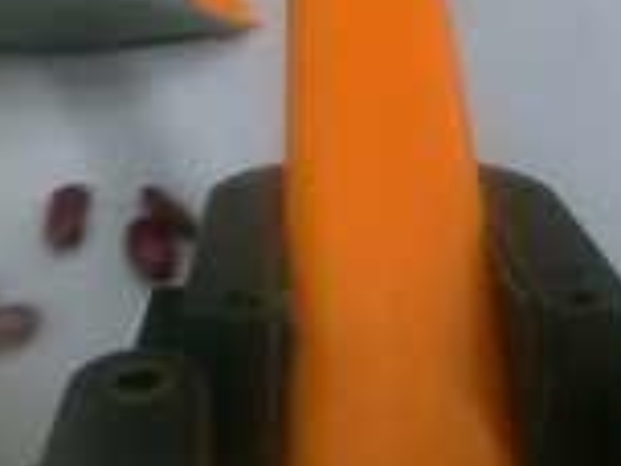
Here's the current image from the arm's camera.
Question: distance from camera to the surface at (x=51, y=165)? Use inches. Answer in JSON.
Answer: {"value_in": 7.5}

Question: Work out how far the surface at (x=120, y=390) is from the surface at (x=6, y=177). Use inches. Answer in JSON.
Answer: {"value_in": 5.1}

Question: For this image, is the surface at (x=6, y=177) less than 14 in away from the camera? Answer in JSON.
Answer: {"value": true}

Question: From this vantage point, how far off is the surface at (x=267, y=369)? Use inches. Answer in JSON.
Answer: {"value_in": 3.0}

Question: Find the distance between the surface at (x=394, y=34) and the camera. Use inches. Answer in JSON.
Answer: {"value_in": 3.4}

Question: How far back from the lens is the surface at (x=120, y=390)? Use inches. Answer in JSON.
Answer: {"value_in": 2.8}

Question: What's the z-distance of the surface at (x=67, y=173) from the camera? Use inches. Answer in JSON.
Answer: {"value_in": 7.5}

